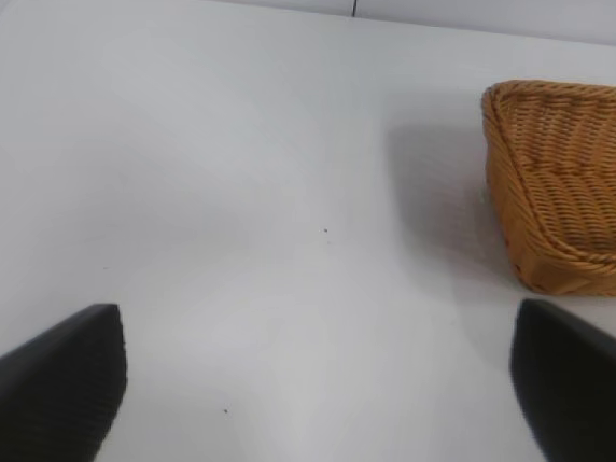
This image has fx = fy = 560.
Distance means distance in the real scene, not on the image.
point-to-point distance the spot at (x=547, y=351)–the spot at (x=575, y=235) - 39.7 cm.
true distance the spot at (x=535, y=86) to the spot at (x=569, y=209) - 11.0 cm.
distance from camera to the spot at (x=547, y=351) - 10.8 cm.
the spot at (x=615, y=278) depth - 36.4 cm.
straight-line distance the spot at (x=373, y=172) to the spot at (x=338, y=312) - 15.3 cm.
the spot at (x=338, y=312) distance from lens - 41.7 cm.
